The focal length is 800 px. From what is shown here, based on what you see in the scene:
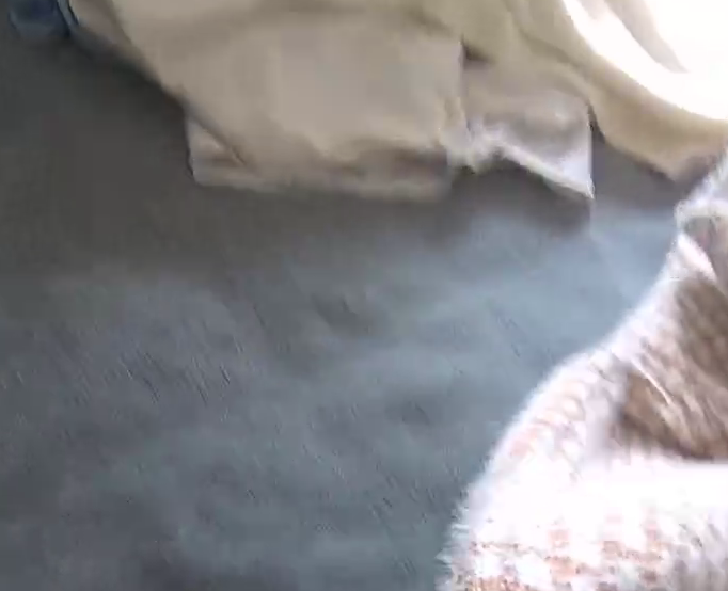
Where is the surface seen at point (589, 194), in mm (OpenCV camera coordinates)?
(129, -61, 454)

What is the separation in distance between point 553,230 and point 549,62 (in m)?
0.115

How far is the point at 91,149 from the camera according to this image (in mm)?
404

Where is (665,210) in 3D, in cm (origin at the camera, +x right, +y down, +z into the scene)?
(18.4, -5.8, 47.4)

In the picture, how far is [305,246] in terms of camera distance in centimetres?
39.6

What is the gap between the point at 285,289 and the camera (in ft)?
1.247

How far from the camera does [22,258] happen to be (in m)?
0.360

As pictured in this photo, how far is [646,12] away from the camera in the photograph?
1.609 feet

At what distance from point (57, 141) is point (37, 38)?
0.091m

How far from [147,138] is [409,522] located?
0.243 m

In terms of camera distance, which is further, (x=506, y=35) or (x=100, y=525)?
(x=506, y=35)

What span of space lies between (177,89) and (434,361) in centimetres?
20.5

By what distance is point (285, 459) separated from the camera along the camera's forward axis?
1.089ft

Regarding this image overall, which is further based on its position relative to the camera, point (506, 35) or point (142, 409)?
point (506, 35)

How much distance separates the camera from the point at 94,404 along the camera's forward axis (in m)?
0.328

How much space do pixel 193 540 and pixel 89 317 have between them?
0.114m

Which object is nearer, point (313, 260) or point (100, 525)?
point (100, 525)

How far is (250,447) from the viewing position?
1.088 feet

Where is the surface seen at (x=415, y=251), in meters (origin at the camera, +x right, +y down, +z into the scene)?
(0.026, -0.023, 0.410)

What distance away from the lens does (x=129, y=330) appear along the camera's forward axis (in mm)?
351

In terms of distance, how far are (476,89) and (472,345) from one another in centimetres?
16.2
